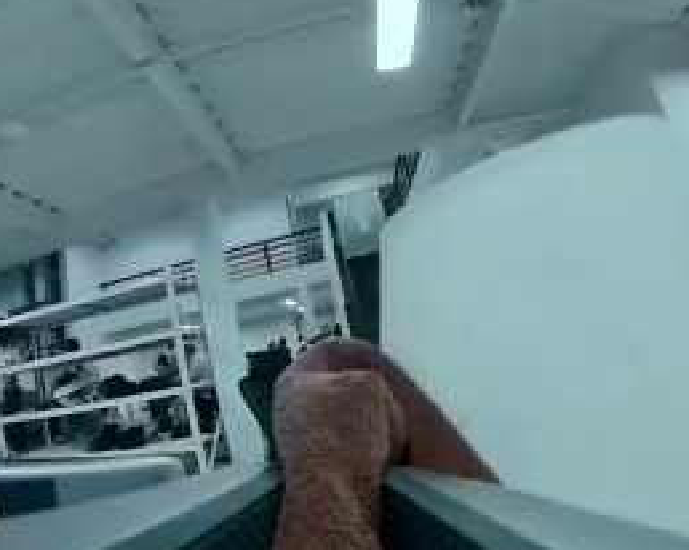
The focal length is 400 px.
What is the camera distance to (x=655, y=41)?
7.968ft

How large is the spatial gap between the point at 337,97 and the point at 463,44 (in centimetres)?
98.5

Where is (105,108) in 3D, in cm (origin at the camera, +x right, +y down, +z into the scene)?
(-156.7, -110.3, 231.3)

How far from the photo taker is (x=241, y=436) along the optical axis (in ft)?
9.712

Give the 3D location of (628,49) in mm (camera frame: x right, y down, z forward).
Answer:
(2152, -1692, 2470)

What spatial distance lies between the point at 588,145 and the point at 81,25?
243.4cm

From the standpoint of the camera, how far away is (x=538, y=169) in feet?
0.430

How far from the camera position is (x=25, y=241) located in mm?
3420

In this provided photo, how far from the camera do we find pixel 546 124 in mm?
3805

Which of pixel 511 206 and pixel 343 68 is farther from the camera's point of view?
pixel 343 68

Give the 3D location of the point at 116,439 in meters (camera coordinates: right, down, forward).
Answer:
(-1.784, 1.296, 2.789)

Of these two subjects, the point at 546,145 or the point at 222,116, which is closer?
the point at 546,145

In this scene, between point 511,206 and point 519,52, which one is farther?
point 519,52

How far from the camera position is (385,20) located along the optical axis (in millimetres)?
1685

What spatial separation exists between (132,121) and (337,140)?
1.671 metres

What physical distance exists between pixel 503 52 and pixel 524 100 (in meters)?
0.838

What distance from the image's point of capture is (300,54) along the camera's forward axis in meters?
2.354

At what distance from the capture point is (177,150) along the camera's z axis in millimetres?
3056

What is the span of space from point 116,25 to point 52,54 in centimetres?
56.9

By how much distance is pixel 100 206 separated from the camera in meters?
3.430

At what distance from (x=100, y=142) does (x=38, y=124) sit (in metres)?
0.486
